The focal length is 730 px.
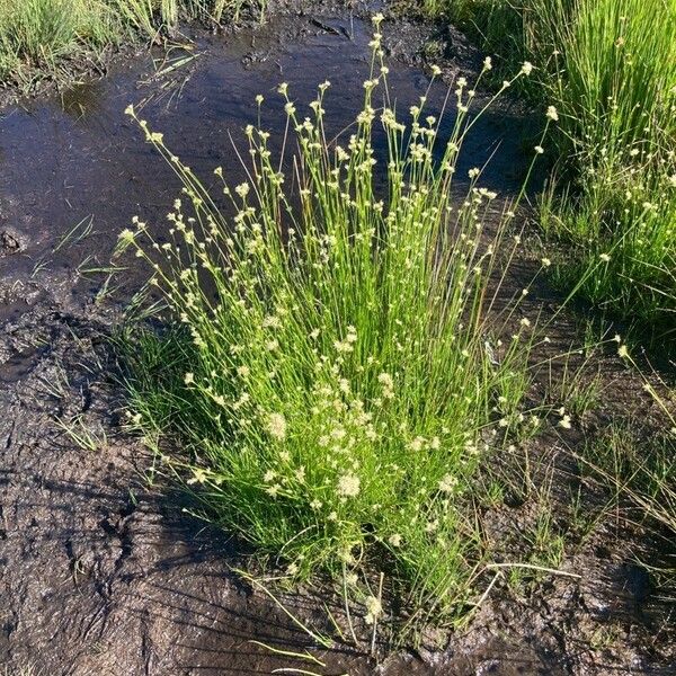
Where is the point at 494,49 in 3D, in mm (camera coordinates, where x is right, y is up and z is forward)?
(1369, 2535, 6371)

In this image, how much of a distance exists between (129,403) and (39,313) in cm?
106

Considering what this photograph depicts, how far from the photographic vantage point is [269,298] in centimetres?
358

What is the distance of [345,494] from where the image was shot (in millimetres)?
2535

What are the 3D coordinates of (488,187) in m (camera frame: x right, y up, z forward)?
(1.05, 1.05, 5.05)

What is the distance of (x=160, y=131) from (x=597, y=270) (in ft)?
11.7

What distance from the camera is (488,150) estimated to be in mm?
5402

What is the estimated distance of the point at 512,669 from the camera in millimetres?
2648

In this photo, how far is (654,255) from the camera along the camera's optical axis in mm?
3725

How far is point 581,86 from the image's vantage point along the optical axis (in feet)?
15.4

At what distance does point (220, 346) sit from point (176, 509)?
754 mm

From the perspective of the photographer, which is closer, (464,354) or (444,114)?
(464,354)

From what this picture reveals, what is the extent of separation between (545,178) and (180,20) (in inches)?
165

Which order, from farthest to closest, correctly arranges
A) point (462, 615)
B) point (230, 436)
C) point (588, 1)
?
1. point (588, 1)
2. point (230, 436)
3. point (462, 615)

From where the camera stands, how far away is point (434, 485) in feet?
9.59

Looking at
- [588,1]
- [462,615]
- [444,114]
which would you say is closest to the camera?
[462,615]

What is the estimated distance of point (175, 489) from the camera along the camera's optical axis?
10.6 ft

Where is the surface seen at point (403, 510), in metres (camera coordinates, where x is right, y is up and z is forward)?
(0.25, -0.66, 2.78)

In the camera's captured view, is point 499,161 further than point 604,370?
Yes

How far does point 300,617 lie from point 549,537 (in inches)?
41.0

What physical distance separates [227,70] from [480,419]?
4.56 meters

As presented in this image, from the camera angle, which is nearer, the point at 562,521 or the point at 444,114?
the point at 562,521

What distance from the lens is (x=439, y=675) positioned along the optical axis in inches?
104
